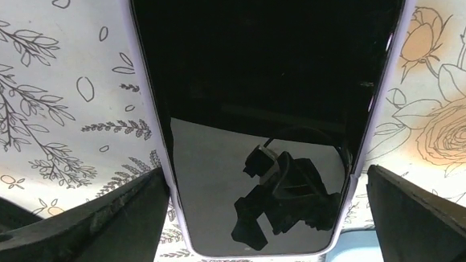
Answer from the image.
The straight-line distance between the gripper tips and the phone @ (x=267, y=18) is 7.6 cm.
